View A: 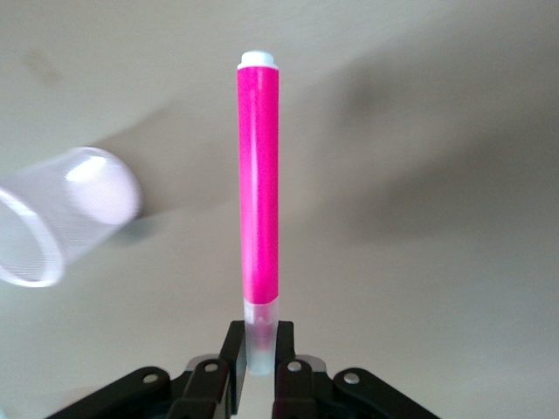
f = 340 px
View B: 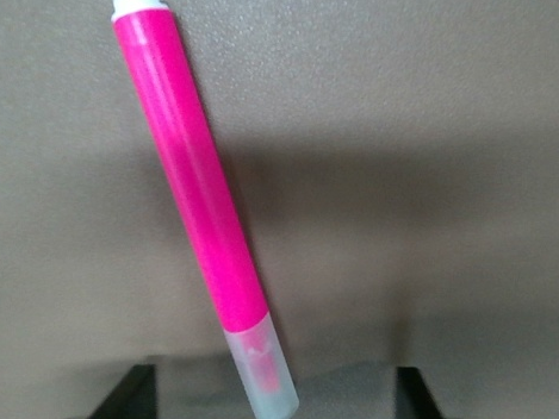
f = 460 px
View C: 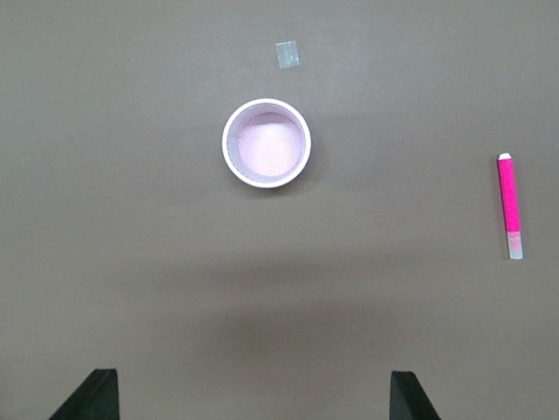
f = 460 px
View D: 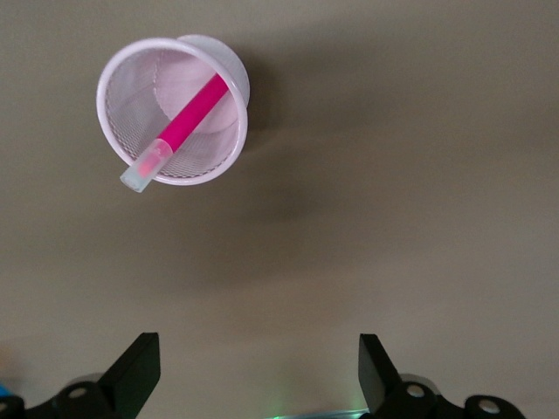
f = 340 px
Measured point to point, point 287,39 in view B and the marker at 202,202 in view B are 5.1 centimetres apart.
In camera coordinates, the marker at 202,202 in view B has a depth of 13.0 centimetres.
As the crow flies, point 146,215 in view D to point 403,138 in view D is 26.8 centimetres.
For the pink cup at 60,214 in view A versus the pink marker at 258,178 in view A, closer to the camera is the pink marker.
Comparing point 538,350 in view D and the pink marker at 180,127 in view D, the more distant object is point 538,350 in view D.
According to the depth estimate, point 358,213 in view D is 35.8 centimetres from the camera.
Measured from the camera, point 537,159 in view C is 55.8 centimetres away.
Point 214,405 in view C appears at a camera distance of 60.9 centimetres.
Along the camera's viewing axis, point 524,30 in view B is 12.5 centimetres out.
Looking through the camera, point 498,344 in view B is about 14.9 centimetres away.
